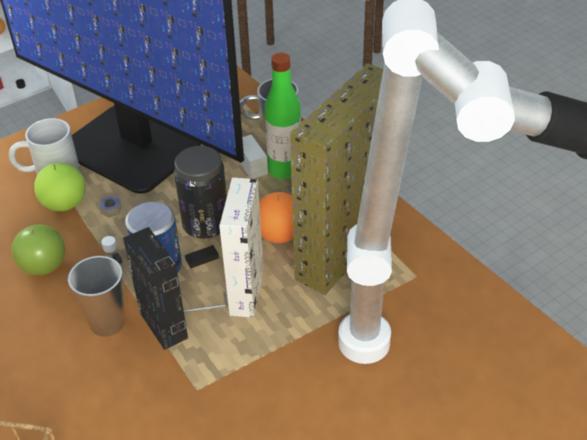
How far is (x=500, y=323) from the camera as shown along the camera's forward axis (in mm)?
1311

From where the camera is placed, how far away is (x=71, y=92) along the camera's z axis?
272.5 cm

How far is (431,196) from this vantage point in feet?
8.447

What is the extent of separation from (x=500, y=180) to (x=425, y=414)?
60.11 inches

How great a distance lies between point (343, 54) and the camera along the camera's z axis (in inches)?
122.13

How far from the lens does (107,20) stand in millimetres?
1416

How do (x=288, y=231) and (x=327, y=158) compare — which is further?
(x=288, y=231)

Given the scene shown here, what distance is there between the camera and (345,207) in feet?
4.204

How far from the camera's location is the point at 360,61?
307.1cm

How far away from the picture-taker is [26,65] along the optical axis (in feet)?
10.080

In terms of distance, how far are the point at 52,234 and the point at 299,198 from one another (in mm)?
403

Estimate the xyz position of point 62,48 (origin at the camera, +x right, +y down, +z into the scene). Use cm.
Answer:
(-40.4, -29.9, 154.6)

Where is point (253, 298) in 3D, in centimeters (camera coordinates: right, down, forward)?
(-5.9, 11.5, 130.6)

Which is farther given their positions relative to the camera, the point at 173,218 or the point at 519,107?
the point at 173,218

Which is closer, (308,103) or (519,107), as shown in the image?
(519,107)

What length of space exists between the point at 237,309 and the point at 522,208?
4.685 ft

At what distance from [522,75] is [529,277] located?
36.25 inches

